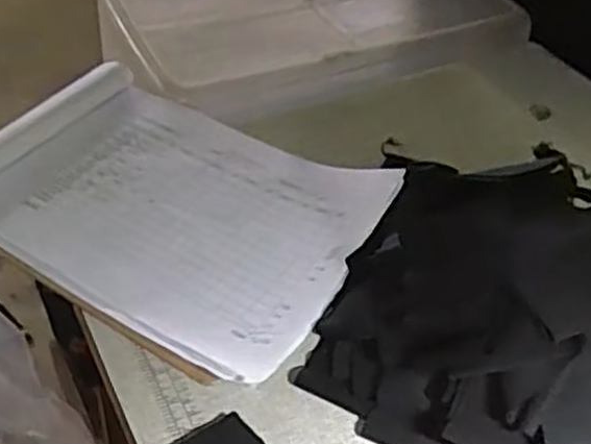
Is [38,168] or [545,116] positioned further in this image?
[545,116]

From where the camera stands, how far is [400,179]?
58.4 cm

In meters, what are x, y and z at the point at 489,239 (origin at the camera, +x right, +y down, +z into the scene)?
(0.113, 0.010, 0.450)

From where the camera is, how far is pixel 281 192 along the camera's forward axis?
0.637 metres

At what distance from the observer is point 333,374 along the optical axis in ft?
1.636

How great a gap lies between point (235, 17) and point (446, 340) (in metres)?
0.531

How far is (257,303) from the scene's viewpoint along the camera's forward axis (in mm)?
542

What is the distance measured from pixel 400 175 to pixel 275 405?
203 mm

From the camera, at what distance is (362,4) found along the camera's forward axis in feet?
2.829

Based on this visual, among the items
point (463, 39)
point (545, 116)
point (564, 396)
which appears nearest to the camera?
point (564, 396)

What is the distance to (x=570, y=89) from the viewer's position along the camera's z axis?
75.0 centimetres

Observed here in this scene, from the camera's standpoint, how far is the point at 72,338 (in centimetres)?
83.6

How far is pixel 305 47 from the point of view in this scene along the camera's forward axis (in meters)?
0.800

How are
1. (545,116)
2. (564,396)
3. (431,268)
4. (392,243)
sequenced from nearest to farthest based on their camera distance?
(564,396), (431,268), (392,243), (545,116)

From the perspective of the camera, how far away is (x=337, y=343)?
1.686 ft

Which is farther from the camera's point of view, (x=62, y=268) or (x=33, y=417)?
(x=62, y=268)

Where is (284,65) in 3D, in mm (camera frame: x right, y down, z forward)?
(-12, -158, 777)

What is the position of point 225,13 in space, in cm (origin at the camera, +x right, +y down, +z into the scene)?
(-7.8, -23.3, 85.8)

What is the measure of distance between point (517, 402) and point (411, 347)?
0.076 m

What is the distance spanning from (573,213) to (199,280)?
0.265m

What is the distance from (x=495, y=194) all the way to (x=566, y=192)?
4.0 centimetres

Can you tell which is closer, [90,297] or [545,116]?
[90,297]

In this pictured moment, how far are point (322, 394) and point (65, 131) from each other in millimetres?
353
